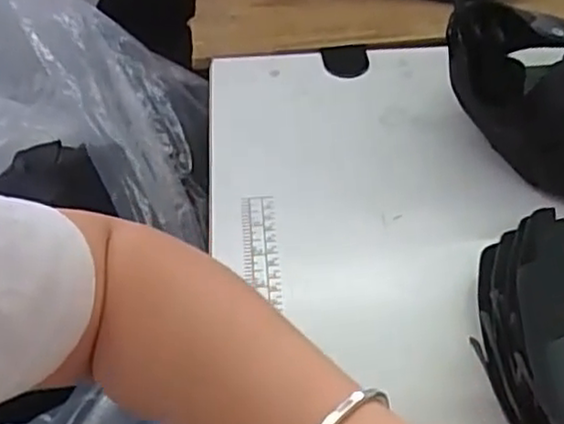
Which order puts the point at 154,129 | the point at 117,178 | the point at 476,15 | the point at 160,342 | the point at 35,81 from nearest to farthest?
the point at 160,342 → the point at 476,15 → the point at 117,178 → the point at 154,129 → the point at 35,81

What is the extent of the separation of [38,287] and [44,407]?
279 mm

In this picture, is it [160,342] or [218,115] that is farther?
[218,115]

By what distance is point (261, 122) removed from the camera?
0.60 meters

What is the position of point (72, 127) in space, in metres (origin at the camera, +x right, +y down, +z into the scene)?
(-0.189, -0.077, 0.634)

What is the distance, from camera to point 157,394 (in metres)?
0.34

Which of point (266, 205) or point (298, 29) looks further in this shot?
point (298, 29)

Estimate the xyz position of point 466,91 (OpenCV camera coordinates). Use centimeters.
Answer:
(13.2, -8.6, 48.0)

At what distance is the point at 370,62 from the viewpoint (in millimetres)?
587

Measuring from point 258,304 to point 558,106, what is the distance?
251 millimetres

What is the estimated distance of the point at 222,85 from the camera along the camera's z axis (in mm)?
595

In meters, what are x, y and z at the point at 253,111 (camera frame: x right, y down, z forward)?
(-0.024, -0.088, 0.598)

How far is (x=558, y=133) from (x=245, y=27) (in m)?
0.33

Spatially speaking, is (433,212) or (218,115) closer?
(433,212)

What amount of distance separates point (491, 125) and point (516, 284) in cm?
12.6

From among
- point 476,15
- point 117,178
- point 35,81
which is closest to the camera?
point 476,15

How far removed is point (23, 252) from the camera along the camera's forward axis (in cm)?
29.4

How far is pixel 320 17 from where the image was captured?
2.078 feet

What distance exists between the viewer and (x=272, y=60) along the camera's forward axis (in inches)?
23.18

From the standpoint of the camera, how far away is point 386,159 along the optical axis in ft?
1.81

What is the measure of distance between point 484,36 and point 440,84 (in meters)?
0.10

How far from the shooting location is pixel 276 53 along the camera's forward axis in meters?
0.60
